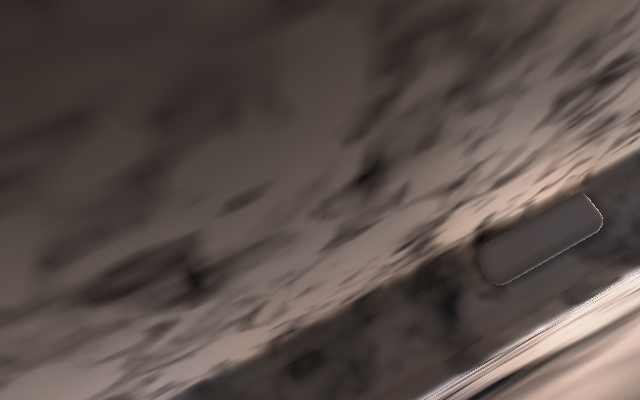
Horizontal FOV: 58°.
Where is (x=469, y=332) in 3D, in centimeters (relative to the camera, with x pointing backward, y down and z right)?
(-37.9, 8.6, 9.7)

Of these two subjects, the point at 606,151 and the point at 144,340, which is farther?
the point at 606,151

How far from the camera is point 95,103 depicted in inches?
3.84

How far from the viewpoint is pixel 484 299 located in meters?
0.390

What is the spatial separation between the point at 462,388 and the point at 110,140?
0.113 m

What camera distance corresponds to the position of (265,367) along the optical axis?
0.358 metres

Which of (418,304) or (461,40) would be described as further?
(418,304)

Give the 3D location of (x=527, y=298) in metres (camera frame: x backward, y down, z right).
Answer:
(-0.390, 0.066, 0.139)

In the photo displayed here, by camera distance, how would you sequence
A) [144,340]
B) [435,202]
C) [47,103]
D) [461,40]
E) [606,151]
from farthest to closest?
[606,151]
[435,202]
[144,340]
[461,40]
[47,103]

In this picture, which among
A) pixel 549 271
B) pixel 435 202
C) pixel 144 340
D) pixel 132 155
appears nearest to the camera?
pixel 132 155

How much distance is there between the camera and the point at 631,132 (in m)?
0.356

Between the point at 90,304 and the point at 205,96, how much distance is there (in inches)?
3.38

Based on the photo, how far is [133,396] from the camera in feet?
0.935

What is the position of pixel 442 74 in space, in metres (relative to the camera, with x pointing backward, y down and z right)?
(-0.155, -0.033, 0.033)

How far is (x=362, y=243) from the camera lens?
0.259 metres

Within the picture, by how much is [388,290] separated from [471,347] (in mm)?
64

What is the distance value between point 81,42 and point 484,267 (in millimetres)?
348

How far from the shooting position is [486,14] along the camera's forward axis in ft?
0.457

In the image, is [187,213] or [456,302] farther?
[456,302]

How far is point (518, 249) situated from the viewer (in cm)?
39.5

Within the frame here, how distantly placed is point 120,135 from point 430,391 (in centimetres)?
28.7

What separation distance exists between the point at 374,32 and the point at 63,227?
0.078 meters

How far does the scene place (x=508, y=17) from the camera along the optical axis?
14.6 cm
